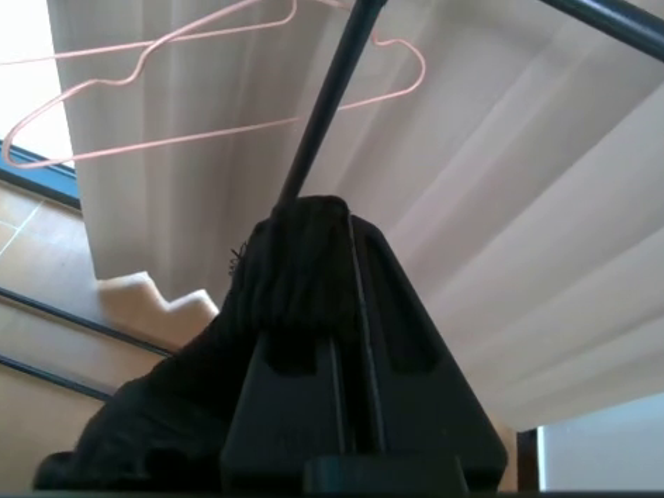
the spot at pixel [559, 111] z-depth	607 mm
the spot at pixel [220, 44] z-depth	641 mm
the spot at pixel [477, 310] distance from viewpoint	1003 mm
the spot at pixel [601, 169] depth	652 mm
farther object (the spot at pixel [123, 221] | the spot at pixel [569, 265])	the spot at pixel [123, 221]
